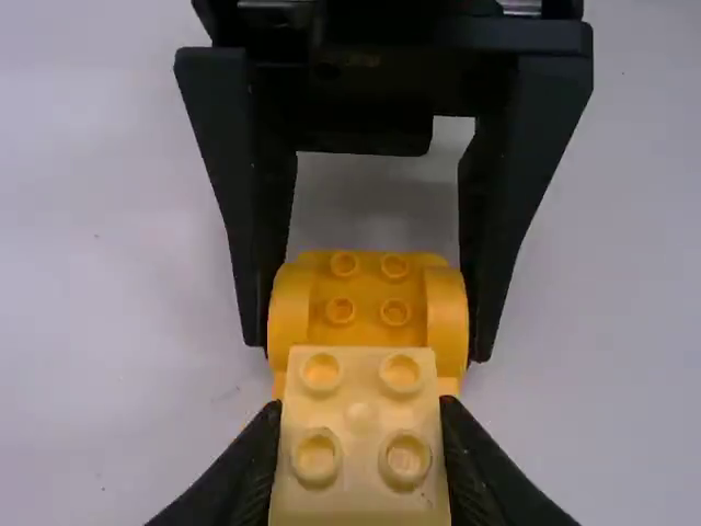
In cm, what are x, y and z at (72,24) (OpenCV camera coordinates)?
(-17.0, -14.4, 25.2)

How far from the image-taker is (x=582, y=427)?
132mm

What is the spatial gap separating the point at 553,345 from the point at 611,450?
0.04 metres

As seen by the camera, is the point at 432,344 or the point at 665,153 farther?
the point at 665,153

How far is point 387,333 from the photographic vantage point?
0.396ft

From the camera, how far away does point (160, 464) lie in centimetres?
12.7

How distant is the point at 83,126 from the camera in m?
0.20

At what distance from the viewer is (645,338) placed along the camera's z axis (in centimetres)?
14.8

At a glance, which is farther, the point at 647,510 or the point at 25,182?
the point at 25,182

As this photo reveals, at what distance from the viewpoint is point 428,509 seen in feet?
0.26

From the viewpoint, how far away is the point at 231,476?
0.06 metres

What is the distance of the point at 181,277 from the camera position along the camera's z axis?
0.528ft

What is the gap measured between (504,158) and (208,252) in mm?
115

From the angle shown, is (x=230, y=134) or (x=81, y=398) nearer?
(x=230, y=134)

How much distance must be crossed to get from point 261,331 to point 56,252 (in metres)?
0.10

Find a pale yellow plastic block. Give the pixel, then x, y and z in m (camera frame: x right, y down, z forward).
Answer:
(362, 412), at (0.000, 0.029, 0.086)

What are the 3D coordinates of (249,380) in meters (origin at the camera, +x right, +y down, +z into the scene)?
(-0.036, 0.037, 0.141)

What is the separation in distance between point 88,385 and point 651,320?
195 millimetres
